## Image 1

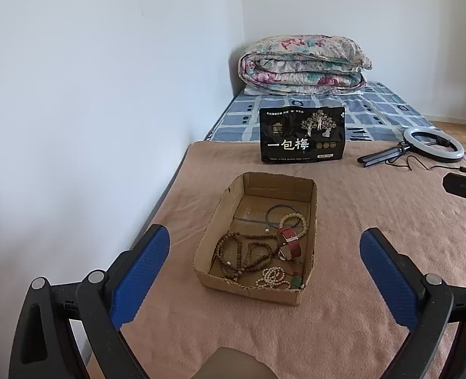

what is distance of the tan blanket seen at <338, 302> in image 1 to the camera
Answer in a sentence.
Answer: The distance between the lens and the tan blanket seen at <338, 302> in image 1 is 0.315 metres.
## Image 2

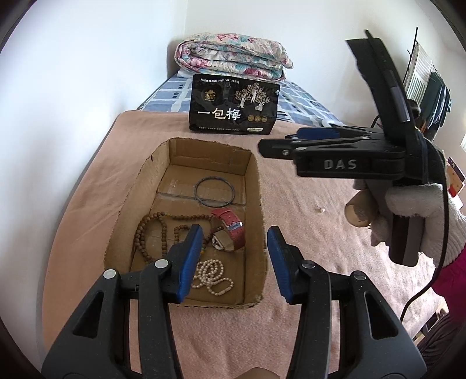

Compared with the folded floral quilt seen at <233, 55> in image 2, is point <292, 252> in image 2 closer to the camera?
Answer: yes
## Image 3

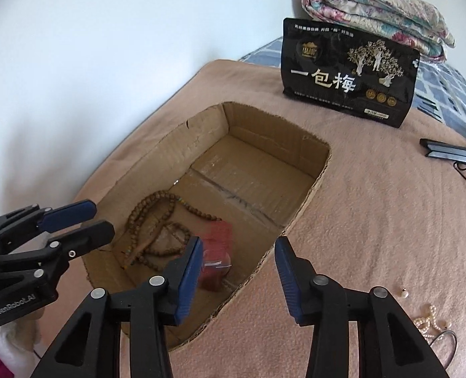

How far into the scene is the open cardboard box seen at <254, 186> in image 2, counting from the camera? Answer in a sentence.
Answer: The distance from the camera to the open cardboard box seen at <254, 186> in image 2 is 0.283 metres.
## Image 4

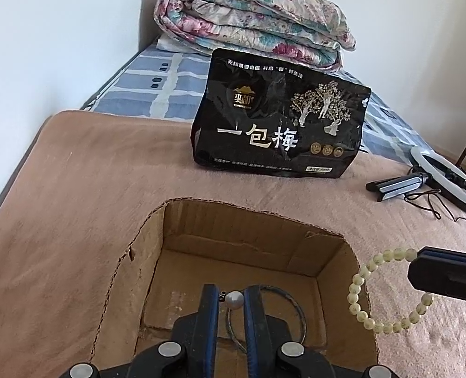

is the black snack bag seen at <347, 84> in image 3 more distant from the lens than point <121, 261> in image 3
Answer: yes
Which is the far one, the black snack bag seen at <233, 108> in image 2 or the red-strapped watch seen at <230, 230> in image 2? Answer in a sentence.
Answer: Between the black snack bag seen at <233, 108> in image 2 and the red-strapped watch seen at <230, 230> in image 2, the object deeper in the scene is the black snack bag.
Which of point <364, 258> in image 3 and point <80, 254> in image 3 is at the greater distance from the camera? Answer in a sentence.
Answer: From the camera's viewpoint, the farther of point <364, 258> in image 3 and point <80, 254> in image 3 is point <364, 258> in image 3.
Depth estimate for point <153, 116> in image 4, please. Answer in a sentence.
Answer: Point <153, 116> in image 4 has a depth from the camera of 0.496 metres.
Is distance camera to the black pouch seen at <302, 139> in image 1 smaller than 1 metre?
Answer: yes
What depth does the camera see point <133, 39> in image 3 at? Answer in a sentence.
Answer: Point <133, 39> in image 3 has a depth from the camera of 0.287 metres.
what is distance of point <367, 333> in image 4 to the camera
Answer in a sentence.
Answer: Point <367, 333> in image 4 sits 0.170 metres from the camera.
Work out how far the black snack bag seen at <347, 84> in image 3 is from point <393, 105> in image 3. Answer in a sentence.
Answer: The estimated distance from point <393, 105> in image 3 to the black snack bag seen at <347, 84> in image 3 is 0.090 metres.
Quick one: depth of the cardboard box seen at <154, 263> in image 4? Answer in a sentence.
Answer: The distance from the camera to the cardboard box seen at <154, 263> in image 4 is 0.230 metres.
